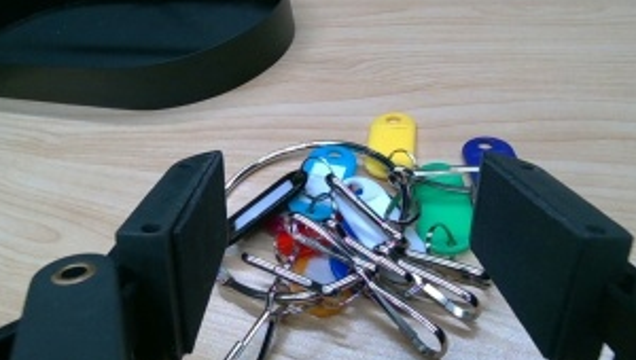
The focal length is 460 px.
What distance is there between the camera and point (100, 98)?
0.909 feet

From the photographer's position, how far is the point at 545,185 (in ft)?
0.278

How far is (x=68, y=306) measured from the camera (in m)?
0.060

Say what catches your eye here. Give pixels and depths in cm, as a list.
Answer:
- keys [363, 234]: 16.5 cm

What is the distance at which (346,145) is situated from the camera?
0.207m

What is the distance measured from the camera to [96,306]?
0.060 metres

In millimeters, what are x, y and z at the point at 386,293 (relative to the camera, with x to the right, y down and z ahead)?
(22, 36, 148)

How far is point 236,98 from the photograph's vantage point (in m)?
0.266

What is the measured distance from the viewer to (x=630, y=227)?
16.7cm

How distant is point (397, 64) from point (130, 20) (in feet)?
0.772

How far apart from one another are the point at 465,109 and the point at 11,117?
27.7 centimetres

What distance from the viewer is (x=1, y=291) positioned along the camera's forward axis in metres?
0.189

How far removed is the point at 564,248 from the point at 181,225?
0.199 feet

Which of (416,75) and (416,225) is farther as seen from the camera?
(416,75)

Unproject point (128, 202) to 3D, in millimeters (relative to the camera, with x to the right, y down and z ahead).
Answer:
(-90, 10, 216)

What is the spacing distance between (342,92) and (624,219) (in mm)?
145

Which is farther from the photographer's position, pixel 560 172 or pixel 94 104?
pixel 94 104

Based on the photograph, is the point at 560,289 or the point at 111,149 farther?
the point at 111,149
